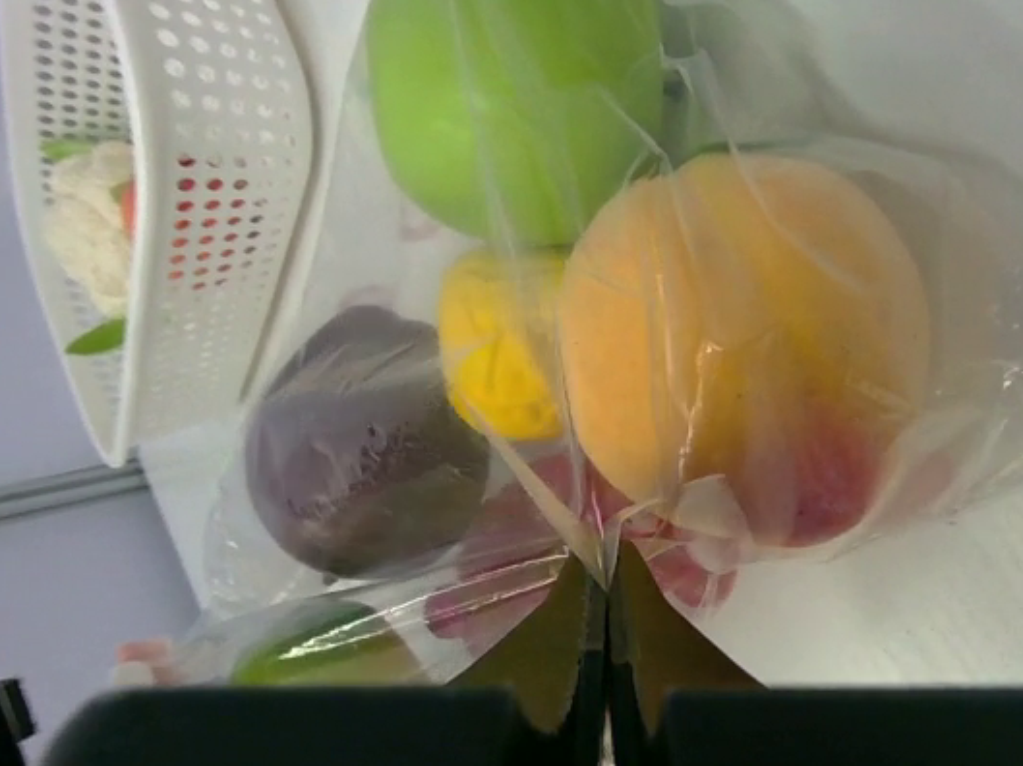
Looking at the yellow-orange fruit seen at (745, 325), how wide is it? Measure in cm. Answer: Roughly 7.4 centimetres.
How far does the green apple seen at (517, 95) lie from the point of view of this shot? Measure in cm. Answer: Roughly 17.5 centimetres.
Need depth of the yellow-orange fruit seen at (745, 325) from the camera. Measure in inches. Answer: Roughly 5.5 inches.
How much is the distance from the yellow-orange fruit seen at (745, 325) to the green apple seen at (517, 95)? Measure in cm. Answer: Roughly 8.3 centimetres.
